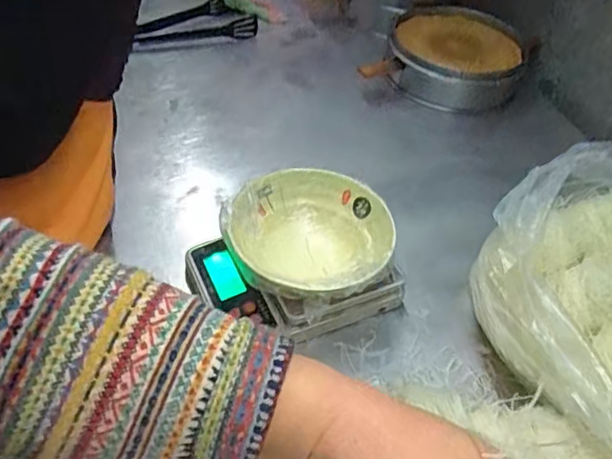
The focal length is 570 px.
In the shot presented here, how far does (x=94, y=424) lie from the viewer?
0.841 ft

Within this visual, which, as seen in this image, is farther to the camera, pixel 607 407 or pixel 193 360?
pixel 607 407

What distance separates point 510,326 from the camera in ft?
1.811

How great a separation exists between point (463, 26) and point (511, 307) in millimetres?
650

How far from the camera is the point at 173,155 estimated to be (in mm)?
822

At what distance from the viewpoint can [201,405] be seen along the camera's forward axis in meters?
0.256

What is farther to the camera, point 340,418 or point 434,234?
point 434,234

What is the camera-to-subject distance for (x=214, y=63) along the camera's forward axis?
3.214ft

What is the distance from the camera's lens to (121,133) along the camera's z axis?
2.754ft

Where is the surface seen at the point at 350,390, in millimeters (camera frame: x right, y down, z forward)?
(21, 74, 265)

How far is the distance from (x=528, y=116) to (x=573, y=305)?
18.08 inches

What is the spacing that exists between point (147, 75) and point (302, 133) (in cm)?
29.1

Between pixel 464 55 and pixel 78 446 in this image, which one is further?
pixel 464 55

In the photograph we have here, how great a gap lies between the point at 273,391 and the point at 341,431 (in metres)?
0.034

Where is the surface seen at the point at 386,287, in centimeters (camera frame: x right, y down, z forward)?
(8.9, 6.4, 63.4)

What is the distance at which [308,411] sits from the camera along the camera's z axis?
0.258 m

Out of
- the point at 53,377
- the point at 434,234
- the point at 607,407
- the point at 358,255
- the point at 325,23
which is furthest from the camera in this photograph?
the point at 325,23

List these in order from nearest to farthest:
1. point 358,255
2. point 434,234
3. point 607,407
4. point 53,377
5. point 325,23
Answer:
point 53,377, point 607,407, point 358,255, point 434,234, point 325,23

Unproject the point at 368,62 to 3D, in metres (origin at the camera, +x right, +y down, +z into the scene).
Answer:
(0.107, -0.284, 0.976)

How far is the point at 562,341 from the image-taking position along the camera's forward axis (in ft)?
1.603

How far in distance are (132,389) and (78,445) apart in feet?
0.125

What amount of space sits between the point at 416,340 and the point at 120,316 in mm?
433

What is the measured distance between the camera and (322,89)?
0.959m
